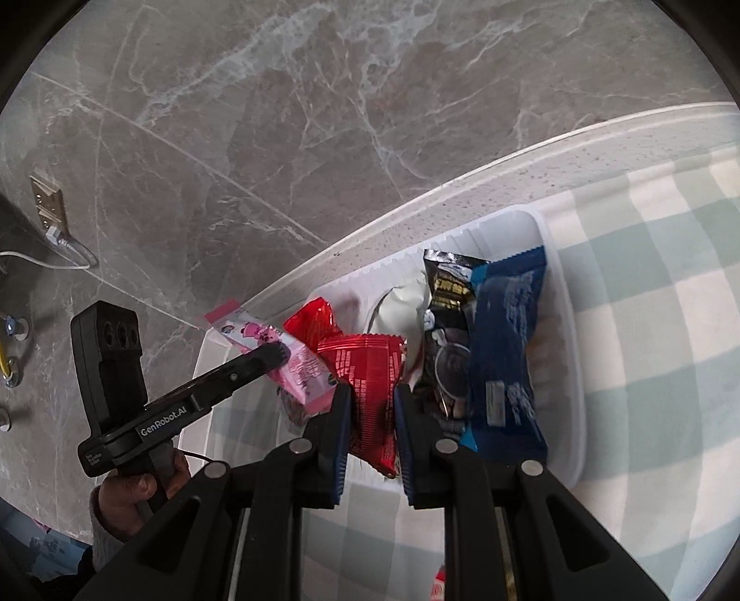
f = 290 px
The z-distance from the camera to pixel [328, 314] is 25.4 cm.
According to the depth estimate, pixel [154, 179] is 20.0 cm from the camera.
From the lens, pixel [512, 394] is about 13.1 cm away.
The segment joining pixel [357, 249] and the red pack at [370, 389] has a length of 17.8 cm.
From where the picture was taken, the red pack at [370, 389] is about 12.3 cm away.
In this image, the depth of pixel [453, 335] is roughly 17.8 cm.
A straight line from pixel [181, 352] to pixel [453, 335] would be 60.0 cm long.
